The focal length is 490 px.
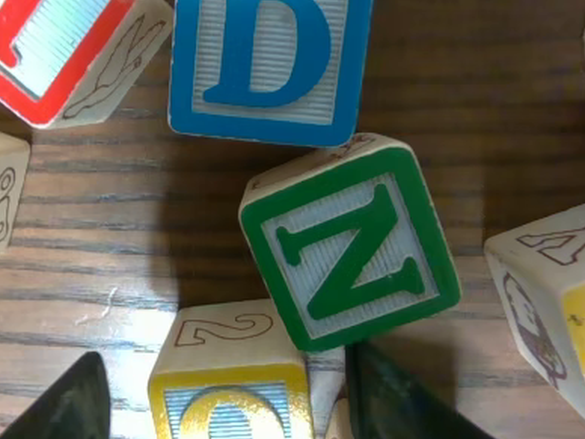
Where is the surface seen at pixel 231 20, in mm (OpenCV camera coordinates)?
(-10, -31, 74)

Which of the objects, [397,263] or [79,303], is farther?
[79,303]

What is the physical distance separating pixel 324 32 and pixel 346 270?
38mm

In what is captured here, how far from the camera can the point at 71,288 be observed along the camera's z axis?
11.4 centimetres

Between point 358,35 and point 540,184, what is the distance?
0.198 ft

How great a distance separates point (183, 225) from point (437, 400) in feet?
0.212

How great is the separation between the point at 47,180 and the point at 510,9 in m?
0.106

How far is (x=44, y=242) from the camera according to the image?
0.111 meters

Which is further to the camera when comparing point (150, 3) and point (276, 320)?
point (276, 320)

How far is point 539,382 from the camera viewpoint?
0.409 feet

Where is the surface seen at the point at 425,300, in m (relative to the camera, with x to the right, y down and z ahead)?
(0.021, 0.013, 0.085)

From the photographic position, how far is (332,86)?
0.077m

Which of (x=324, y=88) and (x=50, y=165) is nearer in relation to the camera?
(x=324, y=88)

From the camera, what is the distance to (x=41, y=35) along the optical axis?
73 millimetres

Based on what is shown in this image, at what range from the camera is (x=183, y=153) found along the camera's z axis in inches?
4.27

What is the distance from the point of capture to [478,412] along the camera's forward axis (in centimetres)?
12.6

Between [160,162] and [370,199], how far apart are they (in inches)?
2.02

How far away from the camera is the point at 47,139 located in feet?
0.348

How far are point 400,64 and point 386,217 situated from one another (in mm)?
41

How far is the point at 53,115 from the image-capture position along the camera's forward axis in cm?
7.6

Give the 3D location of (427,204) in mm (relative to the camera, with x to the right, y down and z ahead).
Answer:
(21, -2, 82)
